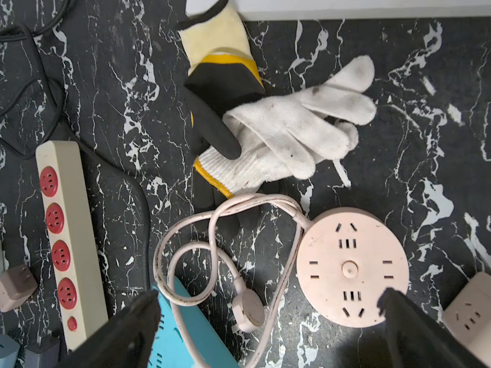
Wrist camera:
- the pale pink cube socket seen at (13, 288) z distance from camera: 32.8 centimeters
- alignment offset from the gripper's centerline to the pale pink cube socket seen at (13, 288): Left 36.0 centimeters and down 19.8 centimeters
